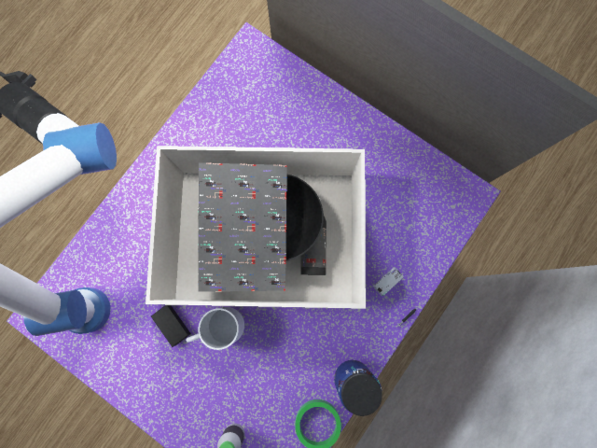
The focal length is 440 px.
> distance camera the jar at [357, 388]
Measure in centimeters.
78.9 centimetres
> Depth of the box at [388, 281] from the viewer, in centimeters?
94.3 centimetres
> am i right that point [284, 141] is further from camera than the book at [242, 227]
Answer yes or no.
yes
